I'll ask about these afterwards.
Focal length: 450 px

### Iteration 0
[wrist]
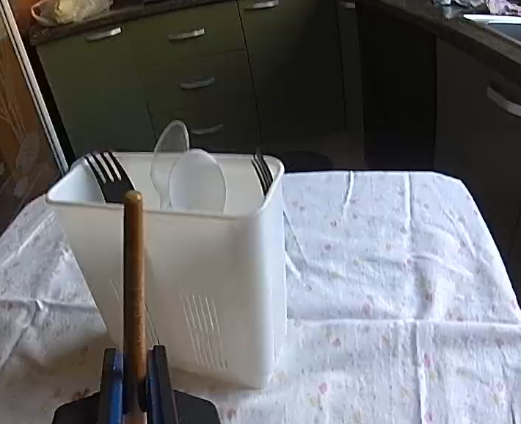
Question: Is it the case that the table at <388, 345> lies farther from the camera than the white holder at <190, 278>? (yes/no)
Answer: Yes


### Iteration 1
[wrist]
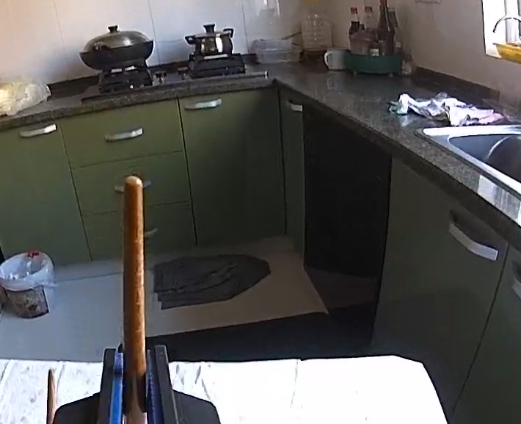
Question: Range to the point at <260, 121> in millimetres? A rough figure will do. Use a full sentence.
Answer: From the lens, the point at <260, 121> is about 1798 millimeters away.

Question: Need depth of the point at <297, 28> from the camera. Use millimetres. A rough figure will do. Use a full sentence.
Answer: The picture puts the point at <297, 28> at a depth of 2239 millimeters.

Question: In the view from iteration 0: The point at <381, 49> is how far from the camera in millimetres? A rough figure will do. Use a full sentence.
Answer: Along the camera's viewing axis, the point at <381, 49> is 1351 millimeters out.

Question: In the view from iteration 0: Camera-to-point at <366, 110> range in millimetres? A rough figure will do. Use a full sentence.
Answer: The point at <366, 110> lies at roughly 1685 millimeters from the camera.

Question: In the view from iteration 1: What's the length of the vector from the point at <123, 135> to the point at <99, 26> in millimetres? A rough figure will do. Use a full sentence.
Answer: Taking depth into account, the point at <123, 135> and the point at <99, 26> are 715 millimeters apart.

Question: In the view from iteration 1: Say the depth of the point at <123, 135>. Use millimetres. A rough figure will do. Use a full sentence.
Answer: The depth of the point at <123, 135> is 1685 millimeters.

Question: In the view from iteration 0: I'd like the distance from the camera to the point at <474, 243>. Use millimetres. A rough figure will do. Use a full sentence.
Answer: The point at <474, 243> has a depth from the camera of 428 millimeters.

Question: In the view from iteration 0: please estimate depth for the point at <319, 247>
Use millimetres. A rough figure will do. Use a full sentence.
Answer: The distance from the camera to the point at <319, 247> is 444 millimeters.

